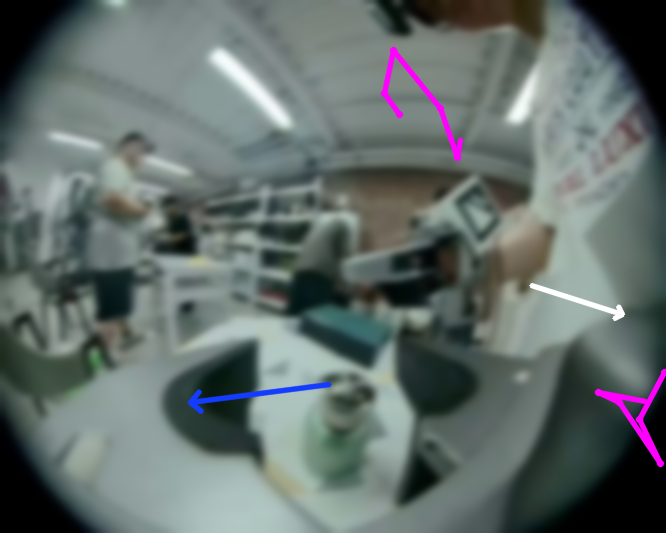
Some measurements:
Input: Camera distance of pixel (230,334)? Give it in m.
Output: 0.37
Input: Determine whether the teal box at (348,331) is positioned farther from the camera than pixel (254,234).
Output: no
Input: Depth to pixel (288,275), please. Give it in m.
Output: 2.25
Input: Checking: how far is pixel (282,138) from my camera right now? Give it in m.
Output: 2.00
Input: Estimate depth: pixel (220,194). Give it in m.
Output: 3.93
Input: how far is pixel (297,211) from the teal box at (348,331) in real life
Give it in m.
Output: 2.09
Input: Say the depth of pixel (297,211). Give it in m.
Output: 2.18
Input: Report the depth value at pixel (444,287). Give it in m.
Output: 0.14
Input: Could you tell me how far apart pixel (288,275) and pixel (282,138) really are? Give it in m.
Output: 2.12
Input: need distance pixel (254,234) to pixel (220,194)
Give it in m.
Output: 2.97
